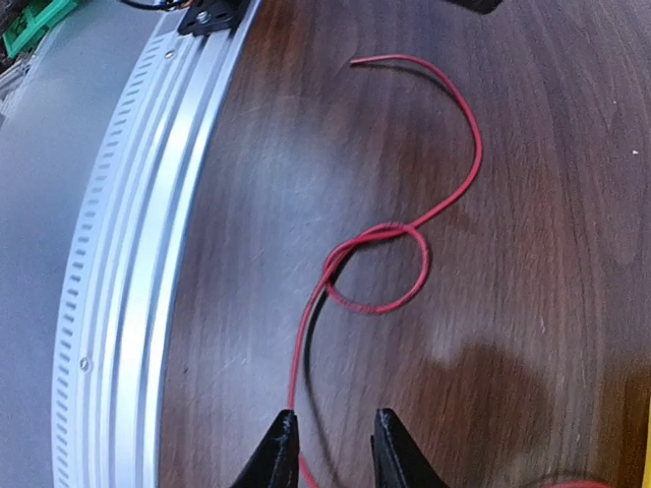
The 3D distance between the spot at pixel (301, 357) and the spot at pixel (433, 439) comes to 82 mm.
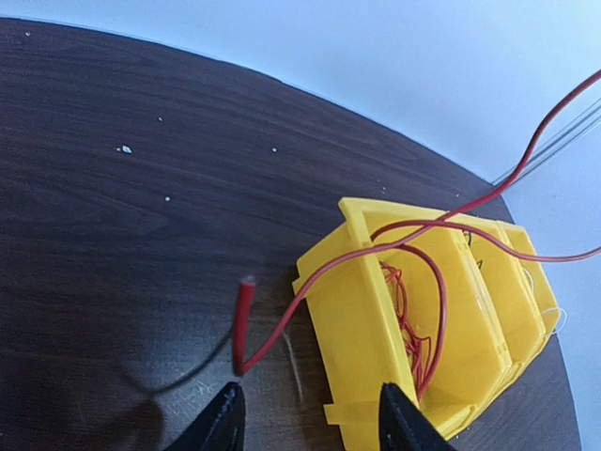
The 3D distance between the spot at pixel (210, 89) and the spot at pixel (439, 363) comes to 339 mm.
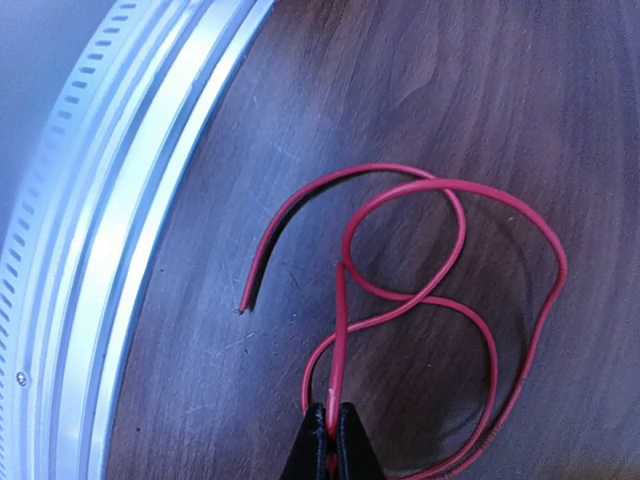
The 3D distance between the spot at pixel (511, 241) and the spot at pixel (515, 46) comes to 113 mm.
